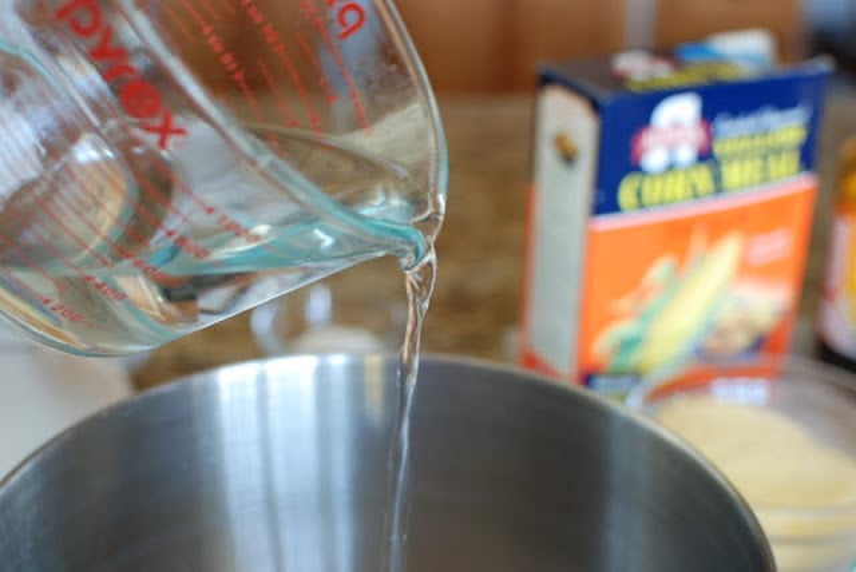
Estimate the depth separation of the surface at (585, 171) relative to the surface at (98, 285). Give it in centimeters.
=> The surface at (585, 171) is farther by 23.2 centimetres.
What's the z-distance of the corn meal box at (668, 217) from the camera in centimeters?
=> 91.1 centimetres.
how far away is the surface at (412, 231) from the camera in this shot
Give it in centimeters.
=> That's 67.0 centimetres.
what is distance of the surface at (713, 275) to the camera
Give it in centimeters.
=> The surface at (713, 275) sits about 94.4 centimetres away.
